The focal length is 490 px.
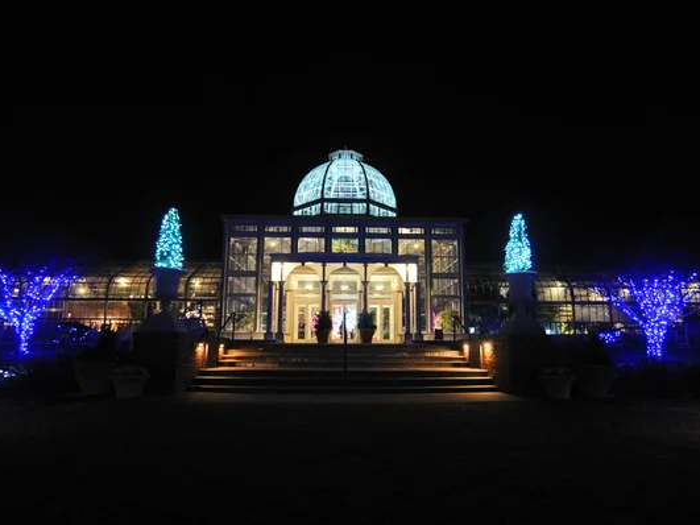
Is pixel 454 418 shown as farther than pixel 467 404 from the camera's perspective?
No

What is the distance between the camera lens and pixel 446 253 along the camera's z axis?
27.1m

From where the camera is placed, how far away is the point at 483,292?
3008 cm

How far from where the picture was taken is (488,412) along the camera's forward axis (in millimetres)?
8994

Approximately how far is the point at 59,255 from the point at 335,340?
1529 cm

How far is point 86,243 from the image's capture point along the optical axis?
3110 centimetres

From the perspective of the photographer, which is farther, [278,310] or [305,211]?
[305,211]

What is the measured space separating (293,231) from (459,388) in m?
15.8

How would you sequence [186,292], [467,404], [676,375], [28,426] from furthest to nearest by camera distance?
[186,292], [676,375], [467,404], [28,426]

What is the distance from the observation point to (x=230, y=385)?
12455 millimetres

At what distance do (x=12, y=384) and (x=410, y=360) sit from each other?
11293 millimetres

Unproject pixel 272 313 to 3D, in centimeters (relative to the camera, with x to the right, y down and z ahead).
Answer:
(-375, 244, 2342)

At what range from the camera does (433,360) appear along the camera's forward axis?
51.7 ft

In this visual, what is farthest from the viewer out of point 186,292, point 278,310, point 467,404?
point 186,292

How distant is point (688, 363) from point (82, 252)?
3006 centimetres

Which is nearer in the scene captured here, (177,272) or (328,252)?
(177,272)

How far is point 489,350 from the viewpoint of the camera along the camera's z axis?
45.0 ft

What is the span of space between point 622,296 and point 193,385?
25.7 m

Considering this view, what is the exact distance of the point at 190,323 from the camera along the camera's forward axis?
558 inches

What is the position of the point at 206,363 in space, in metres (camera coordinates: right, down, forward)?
(-4.21, 2.95, 14.23)

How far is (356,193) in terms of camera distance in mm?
29708

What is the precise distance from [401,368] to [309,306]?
11.4m

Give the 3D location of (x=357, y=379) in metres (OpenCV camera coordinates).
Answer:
(0.20, 3.06, 12.78)
